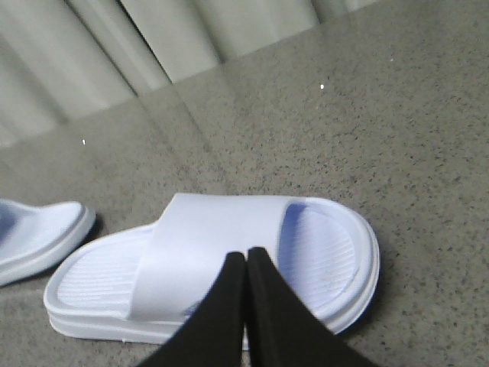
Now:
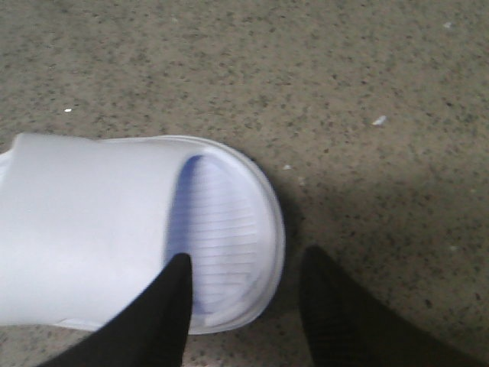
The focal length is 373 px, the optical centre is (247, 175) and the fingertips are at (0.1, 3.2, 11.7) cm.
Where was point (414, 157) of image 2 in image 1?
out of view
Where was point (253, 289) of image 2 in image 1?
[352, 282]
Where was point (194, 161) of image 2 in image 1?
[298, 212]
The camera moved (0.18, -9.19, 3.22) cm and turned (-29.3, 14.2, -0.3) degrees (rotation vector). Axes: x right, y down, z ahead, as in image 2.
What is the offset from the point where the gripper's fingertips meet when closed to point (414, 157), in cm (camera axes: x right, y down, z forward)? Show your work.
Same point in image 1: out of view, so can't triangulate
Depth by eye ≈ 19.1 cm
Right of the camera = (x − centre x) × depth / focal length = (414 − 247) × 19.1 / 373 = 8.6 cm
Down from the camera = (y − centre y) × depth / focal length = (157 − 175) × 19.1 / 373 = -0.9 cm
Offset = (right, down, depth) − fingertips = (8.6, -0.9, 19.1) − (0.1, 3.2, 11.7) = (8.5, -4.1, 7.4) cm
If I closed now, would that point be between the fingertips? no
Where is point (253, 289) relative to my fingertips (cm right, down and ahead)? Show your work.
Same point in image 1: (352, 282)
Lens distortion: small
Without the rotation = (352, 282) rotated by (29.3, -14.2, 0.3) degrees = (254, 86)
Shift in y = 86 − 289 = -203 px
Pixels from centre = 86 − 175 = -89 px
Depth = (focal length × move down − pixels from centre × move ahead) / shift = (373 × (-9.19) − (-89) × 3.22) / (-203) = (-3427.87 − (-286.58)) / (-203) = -3141.29 / (-203) = 15.5 cm
Right of the camera = (x − centre x) × depth / focal length = (253 − 247) × 15.5 / 373 = 0.2 cm
Down from the camera = (y − centre y) × depth / focal length = (289 − 175) × 15.5 / 373 = 4.7 cm
Offset = (right, down, depth) − fingertips = (0.2, 4.7, 15.5) − (0.1, 3.2, 11.7) = (0.1, 1.5, 3.8) cm
If I closed now, would that point be between the fingertips? no
